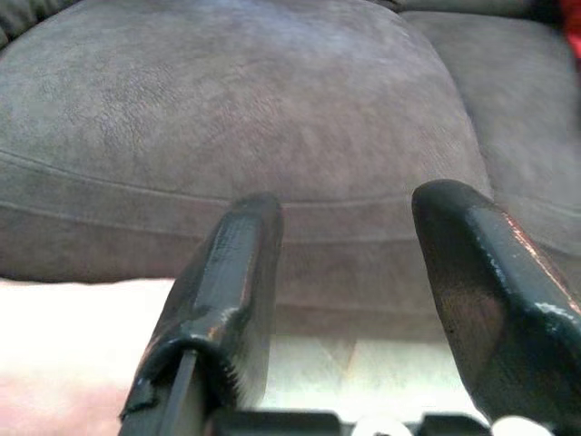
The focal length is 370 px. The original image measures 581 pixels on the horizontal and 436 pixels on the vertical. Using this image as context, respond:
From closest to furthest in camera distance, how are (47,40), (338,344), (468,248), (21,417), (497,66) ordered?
(468,248) → (21,417) → (47,40) → (497,66) → (338,344)

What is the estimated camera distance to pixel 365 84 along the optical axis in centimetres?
36.4

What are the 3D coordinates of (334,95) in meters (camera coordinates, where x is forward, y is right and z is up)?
(0.346, 0.042, 0.106)

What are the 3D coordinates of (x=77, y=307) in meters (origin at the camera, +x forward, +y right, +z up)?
(0.307, -0.178, -0.082)

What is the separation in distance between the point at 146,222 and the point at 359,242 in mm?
191

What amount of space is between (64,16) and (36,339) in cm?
32.2

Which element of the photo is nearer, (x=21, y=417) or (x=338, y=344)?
(x=21, y=417)

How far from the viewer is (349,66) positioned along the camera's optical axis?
1.232ft

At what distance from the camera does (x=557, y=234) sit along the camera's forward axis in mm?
357

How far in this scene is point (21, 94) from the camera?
301mm

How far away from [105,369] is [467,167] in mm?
367

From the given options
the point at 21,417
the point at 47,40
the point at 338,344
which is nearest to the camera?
the point at 21,417

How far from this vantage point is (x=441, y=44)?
51.6cm

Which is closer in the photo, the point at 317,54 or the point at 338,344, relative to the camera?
the point at 317,54

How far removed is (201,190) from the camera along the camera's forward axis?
31.0 cm

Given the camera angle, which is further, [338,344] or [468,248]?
[338,344]

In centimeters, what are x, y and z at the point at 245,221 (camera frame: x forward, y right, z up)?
(7.0, -0.8, -0.2)

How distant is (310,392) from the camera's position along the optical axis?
0.577 metres

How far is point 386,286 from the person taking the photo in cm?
38.9

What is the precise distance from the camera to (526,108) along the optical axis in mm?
404

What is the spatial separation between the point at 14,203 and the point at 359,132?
0.295 m

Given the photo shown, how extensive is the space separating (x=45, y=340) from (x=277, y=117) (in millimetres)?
264

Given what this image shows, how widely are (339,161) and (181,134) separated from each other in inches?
5.38
